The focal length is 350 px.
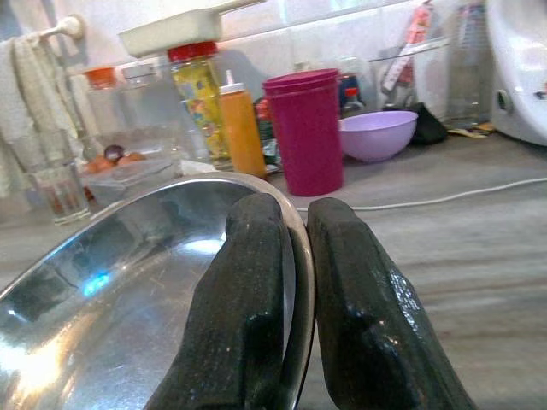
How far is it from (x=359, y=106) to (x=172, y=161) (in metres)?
0.372

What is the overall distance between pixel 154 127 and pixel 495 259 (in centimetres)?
68.7

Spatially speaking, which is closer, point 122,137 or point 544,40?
point 544,40

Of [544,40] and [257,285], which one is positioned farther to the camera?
[544,40]

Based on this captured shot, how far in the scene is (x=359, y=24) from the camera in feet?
2.287

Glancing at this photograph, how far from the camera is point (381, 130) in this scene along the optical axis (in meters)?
0.530

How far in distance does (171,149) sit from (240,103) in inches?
11.81

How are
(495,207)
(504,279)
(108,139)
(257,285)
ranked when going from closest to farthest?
(257,285) < (504,279) < (495,207) < (108,139)

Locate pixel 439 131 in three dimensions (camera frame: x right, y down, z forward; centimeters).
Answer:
(29.5, -12.3, 60.9)

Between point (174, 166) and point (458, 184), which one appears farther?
point (174, 166)

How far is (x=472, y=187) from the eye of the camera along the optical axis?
16.58 inches

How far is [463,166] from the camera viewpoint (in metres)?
0.490

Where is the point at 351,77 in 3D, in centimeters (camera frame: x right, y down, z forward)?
(15.3, -24.1, 67.5)

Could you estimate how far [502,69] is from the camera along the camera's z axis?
47.3 centimetres

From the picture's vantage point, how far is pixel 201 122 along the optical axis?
0.742 m

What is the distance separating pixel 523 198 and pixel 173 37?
2.064 ft

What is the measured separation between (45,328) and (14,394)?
0.030 m

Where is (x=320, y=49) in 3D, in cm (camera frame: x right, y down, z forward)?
(9.9, -32.1, 72.9)

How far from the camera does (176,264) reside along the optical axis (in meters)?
0.187

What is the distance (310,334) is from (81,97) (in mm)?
978

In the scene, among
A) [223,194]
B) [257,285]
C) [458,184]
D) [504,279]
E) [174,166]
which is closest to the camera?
[257,285]

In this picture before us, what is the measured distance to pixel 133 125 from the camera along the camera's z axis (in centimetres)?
82.5

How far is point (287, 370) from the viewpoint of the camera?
68 mm
